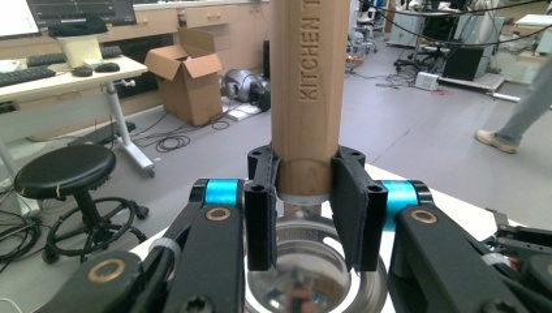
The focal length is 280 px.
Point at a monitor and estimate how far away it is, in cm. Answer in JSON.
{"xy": [51, 16], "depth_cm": 136.1}
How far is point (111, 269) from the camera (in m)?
0.05
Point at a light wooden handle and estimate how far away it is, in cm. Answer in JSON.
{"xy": [313, 59], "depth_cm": 8.8}
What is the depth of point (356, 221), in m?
0.08
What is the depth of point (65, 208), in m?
1.48
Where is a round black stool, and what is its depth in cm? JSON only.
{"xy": [72, 170], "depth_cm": 100.9}
